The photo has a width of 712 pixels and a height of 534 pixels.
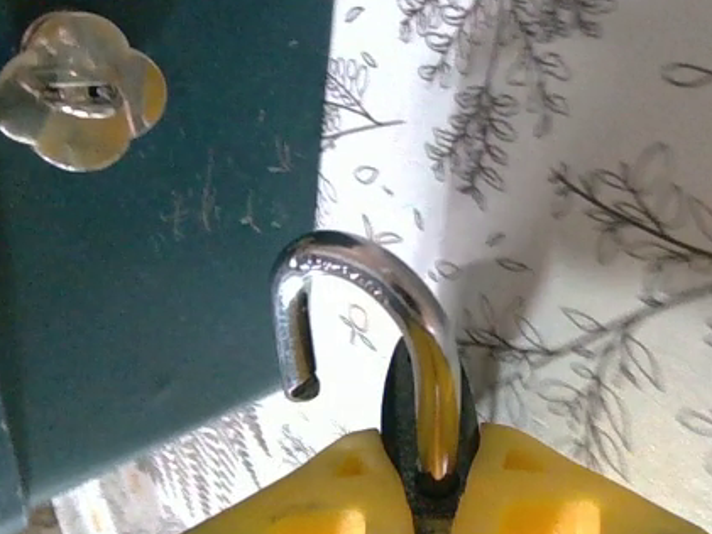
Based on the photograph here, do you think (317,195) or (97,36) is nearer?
(97,36)

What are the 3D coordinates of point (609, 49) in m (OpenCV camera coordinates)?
(0.030, -0.025, 0.073)

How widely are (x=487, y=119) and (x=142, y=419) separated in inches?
3.42

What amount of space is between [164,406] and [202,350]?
13mm

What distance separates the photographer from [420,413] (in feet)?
0.280

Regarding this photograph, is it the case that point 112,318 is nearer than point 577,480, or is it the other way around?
point 577,480

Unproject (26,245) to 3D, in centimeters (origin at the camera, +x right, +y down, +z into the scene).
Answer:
(-4.7, -0.3, 9.8)

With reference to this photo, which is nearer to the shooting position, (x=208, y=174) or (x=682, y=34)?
(x=682, y=34)

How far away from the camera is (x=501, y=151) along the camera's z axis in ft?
0.298

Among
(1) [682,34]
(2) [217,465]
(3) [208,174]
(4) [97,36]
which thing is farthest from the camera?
(2) [217,465]

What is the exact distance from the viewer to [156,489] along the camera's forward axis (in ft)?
0.999

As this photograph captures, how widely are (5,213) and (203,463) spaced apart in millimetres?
163

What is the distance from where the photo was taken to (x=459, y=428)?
0.285ft

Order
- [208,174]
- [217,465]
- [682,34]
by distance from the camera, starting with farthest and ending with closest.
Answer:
[217,465], [208,174], [682,34]

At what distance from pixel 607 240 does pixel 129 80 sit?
0.067m

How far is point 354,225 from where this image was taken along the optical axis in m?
0.125

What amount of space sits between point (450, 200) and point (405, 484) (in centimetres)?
4.3

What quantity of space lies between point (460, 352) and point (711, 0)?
6.6 cm

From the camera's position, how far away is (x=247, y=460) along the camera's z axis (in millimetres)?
205

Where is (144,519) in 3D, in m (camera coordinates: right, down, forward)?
(-0.102, 0.122, 0.339)

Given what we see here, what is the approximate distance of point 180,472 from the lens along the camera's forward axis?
26.6cm

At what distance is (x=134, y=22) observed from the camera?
9.1cm

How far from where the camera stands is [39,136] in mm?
89
